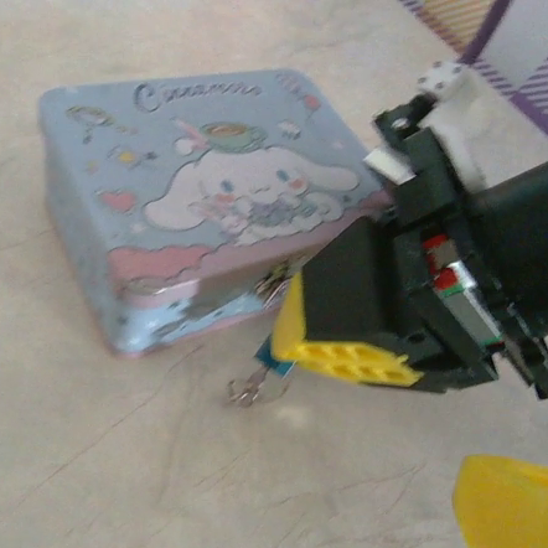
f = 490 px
The left/right displacement of the key @ (249,391) relative to the tool tip is 24 mm right.
The horizontal offset in the image from the tool tip to the padlock @ (265,352) is 29 mm right.
Projected onto the approach axis, the distance from the fingertips to the key @ (249,391) comes to 150 mm.
In the pointing direction, the distance still to close between the jaws and the padlock @ (265,352) is 134 mm.
